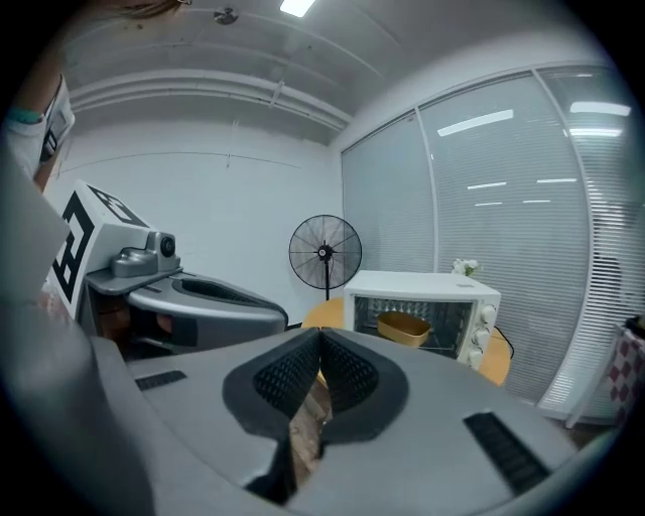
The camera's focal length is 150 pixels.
**Question:** the spot at pixel (220, 140) or the microwave at pixel (418, 285) nearer to camera
a: the spot at pixel (220, 140)
b: the microwave at pixel (418, 285)
**Answer:** b

**Question:** Estimate depth: the spot at pixel (204, 256).
a: 3.29 m
b: 2.07 m
c: 1.31 m
**Answer:** c

**Question:** Estimate the camera's range to the spot at pixel (387, 157).
a: 2.08 m
b: 0.45 m
c: 1.25 m
d: 0.75 m
**Answer:** c

**Question:** depth check: the spot at pixel (228, 145) beyond the spot at pixel (299, 126)?
a: Yes
b: No
**Answer:** b

**Question:** From the microwave at pixel (418, 285), how far is the spot at pixel (204, 256)?
a: 4.13 m
b: 1.73 m
c: 2.68 m
d: 6.37 m
**Answer:** b

**Question:** Compute the depth of the spot at pixel (367, 197) in camera coordinates.
a: 1.52 m
b: 0.77 m
**Answer:** a

**Question:** Need depth of the spot at pixel (373, 267) from the camera.
a: 3.33 m
b: 1.52 m
**Answer:** b

**Question:** Distance between the spot at pixel (228, 145) and the spot at pixel (299, 126) please
a: 4.88 m
b: 1.02 m
c: 10.66 m
d: 2.23 m
**Answer:** b

